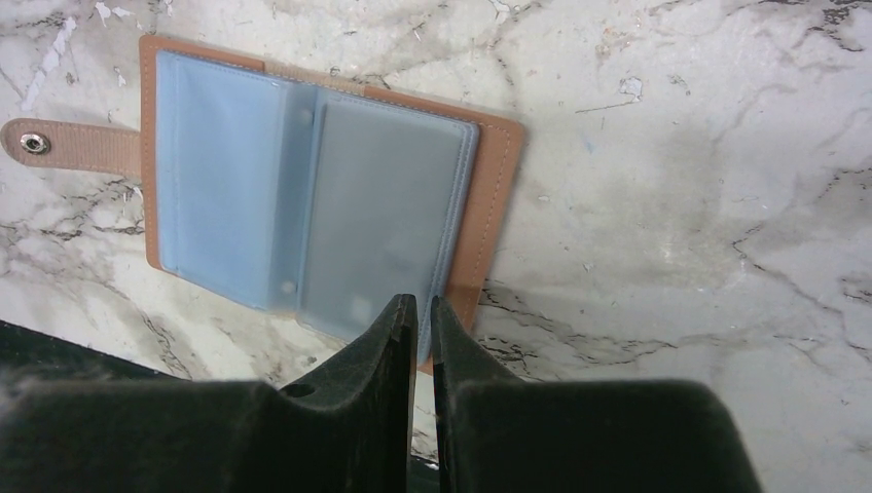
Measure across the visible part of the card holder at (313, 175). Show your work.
True size: about 9.4 cm
Edges: (268, 309), (321, 87)
Size in the image = sqrt((321 - 268)^2 + (309 - 87)^2) = 228 px
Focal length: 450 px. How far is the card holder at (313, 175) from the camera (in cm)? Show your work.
Depth = focal length * true size / size in the image = 450 * 9.4 / 228 = 18.6 cm
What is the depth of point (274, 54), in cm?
16.9
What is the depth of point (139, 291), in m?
0.227
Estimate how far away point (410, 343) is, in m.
0.131
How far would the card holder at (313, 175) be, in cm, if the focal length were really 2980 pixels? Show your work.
Depth = focal length * true size / size in the image = 2980 * 9.4 / 228 = 122.9 cm
